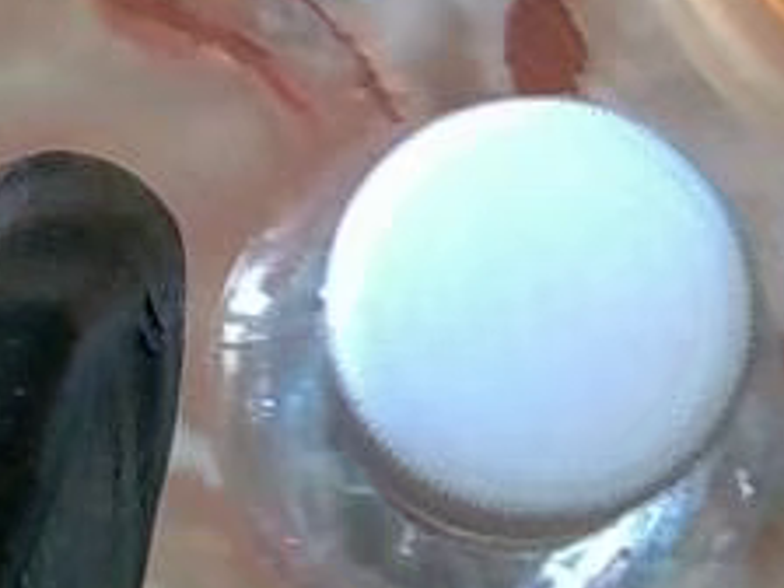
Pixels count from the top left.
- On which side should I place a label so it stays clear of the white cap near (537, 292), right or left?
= left
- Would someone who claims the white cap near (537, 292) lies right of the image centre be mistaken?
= no
